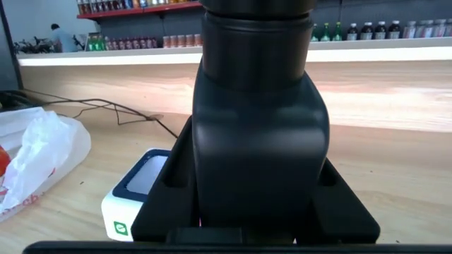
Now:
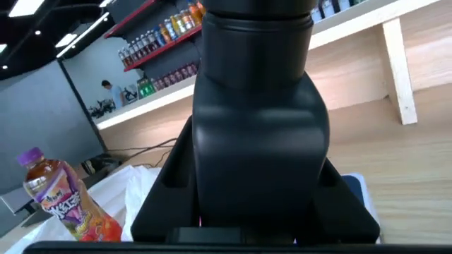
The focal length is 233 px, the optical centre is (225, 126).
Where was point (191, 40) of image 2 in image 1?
[161, 15]
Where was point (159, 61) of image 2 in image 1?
[120, 22]
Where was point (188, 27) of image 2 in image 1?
[161, 2]
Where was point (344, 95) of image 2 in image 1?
hidden
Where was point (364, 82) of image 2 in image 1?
hidden
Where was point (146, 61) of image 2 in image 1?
[106, 16]
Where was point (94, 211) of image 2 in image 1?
out of view
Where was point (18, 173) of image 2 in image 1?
out of view
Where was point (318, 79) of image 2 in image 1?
hidden
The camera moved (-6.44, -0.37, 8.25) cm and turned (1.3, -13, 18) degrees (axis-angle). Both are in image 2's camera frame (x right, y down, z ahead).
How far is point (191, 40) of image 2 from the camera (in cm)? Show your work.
Match in image 1: (161, 15)
Lens distortion: small
With the camera's turn undone = (161, 15) rotated by (-1.3, 13, -18) degrees = (187, 42)
Parallax in x = 187 − 191 = -4 px, too small to triangulate
Estimated depth ≈ 189.7 cm
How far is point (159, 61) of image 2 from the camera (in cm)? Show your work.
Match in image 1: (120, 22)
Lens distortion: small
With the camera's turn undone = (120, 22) rotated by (-1.3, 13, -18) degrees = (155, 63)
Parallax in x = 155 − 159 = -4 px, too small to triangulate
Estimated depth ≈ 207.2 cm
